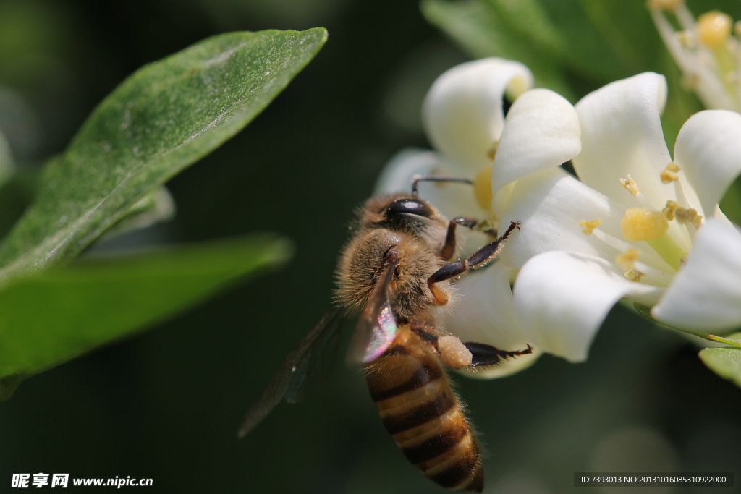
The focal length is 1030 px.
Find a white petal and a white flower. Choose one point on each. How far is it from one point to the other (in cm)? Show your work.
White petal: pixel (567, 300), depth ≈ 3.6 cm
White flower: pixel (471, 156), depth ≈ 4.9 cm
Difference in the image plane ≈ 0.6 cm
Depth difference = 4.9 - 3.6 = 1.3 cm
Distance = sqrt(difference in the image plane^2 + depth difference^2) = sqrt(0.6^2 + 1.3^2) = 1.4 cm
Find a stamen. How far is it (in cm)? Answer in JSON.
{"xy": [642, 254], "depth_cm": 4.2}
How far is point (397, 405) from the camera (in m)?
0.043
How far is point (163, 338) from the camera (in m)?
0.058
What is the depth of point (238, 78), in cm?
3.9
